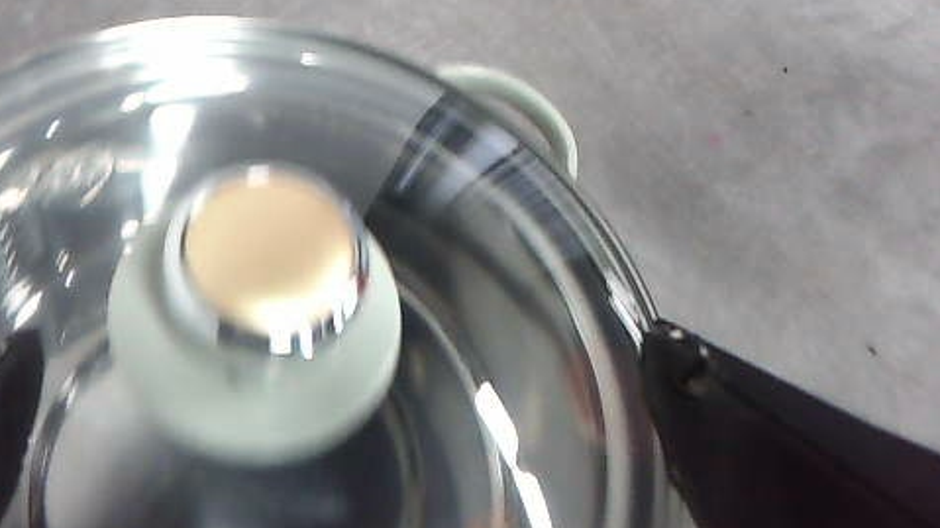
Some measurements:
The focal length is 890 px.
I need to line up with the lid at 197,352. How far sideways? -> 3.4 centimetres left.
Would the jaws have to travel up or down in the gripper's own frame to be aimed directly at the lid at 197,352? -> You'd move down.
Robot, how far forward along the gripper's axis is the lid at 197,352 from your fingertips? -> 6.1 centimetres ahead.
